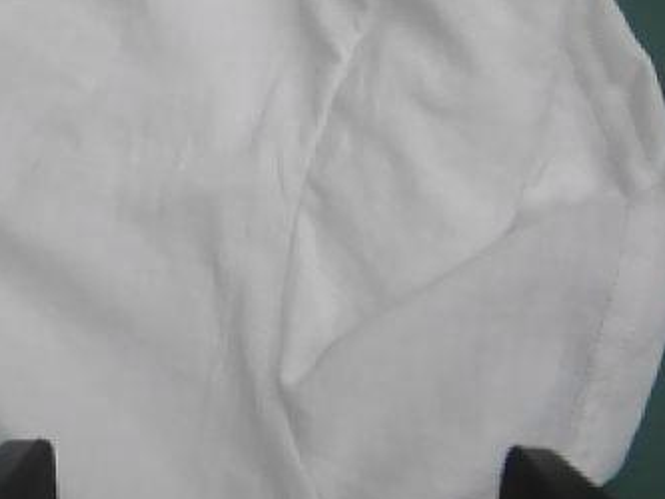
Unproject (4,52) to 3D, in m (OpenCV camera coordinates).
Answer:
(-0.102, -0.061, 0.302)

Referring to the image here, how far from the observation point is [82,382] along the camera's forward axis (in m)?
0.28

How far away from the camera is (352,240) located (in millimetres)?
278

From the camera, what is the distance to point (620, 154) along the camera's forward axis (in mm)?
280

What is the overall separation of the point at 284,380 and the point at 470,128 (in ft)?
0.29

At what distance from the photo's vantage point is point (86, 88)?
0.967 ft

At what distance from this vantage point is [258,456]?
0.883 feet

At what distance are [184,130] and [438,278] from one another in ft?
0.28

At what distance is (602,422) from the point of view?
26.9cm

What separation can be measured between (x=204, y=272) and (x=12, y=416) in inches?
2.69

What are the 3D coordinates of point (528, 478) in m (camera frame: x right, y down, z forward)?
(0.021, 0.025, 0.110)

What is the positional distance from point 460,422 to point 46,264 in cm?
12.6

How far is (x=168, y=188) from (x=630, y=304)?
13.2 cm

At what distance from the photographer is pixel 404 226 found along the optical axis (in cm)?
27.8

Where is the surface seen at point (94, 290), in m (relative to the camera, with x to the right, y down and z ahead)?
(-0.069, 0.012, 0.282)

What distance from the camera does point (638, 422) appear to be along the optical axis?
268 mm

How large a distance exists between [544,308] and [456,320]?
2.4 cm

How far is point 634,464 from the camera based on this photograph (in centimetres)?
26.7
